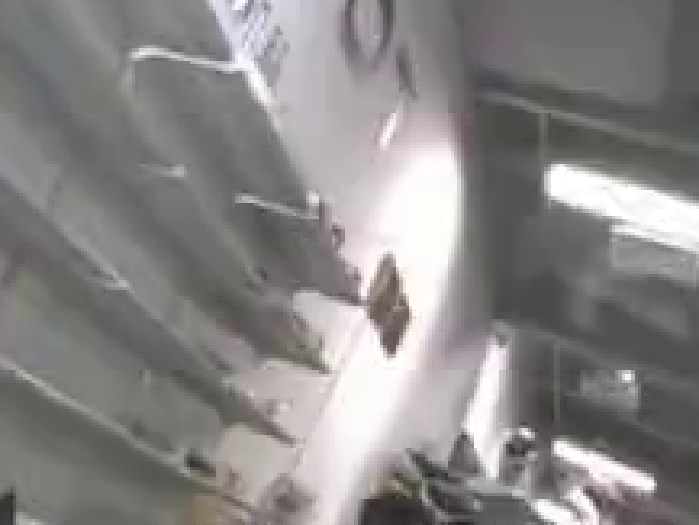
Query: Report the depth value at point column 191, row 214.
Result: 301.2 cm
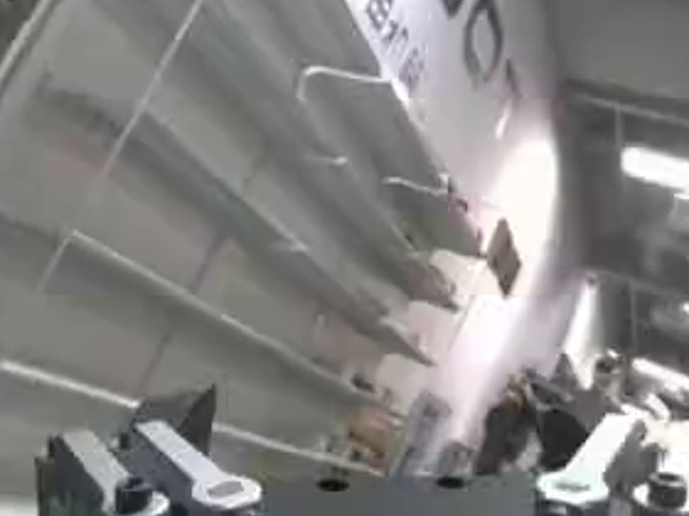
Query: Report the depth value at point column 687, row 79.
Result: 509.2 cm
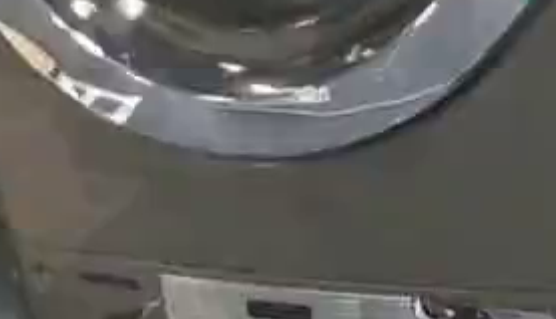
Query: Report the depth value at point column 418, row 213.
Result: 64.9 cm
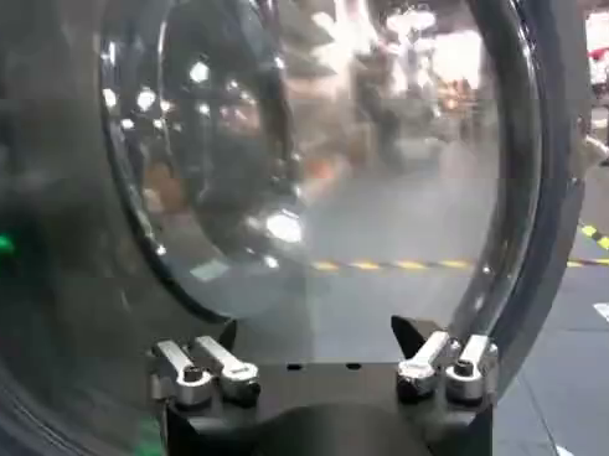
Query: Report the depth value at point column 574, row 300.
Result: 121.9 cm
